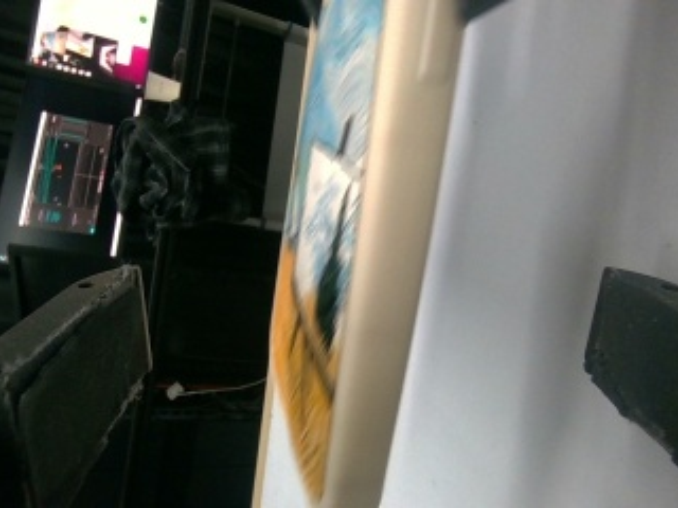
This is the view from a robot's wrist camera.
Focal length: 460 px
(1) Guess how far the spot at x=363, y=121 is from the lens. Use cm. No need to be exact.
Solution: 7 cm
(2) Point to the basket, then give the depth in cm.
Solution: not visible
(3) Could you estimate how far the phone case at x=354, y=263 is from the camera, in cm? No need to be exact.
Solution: 8 cm
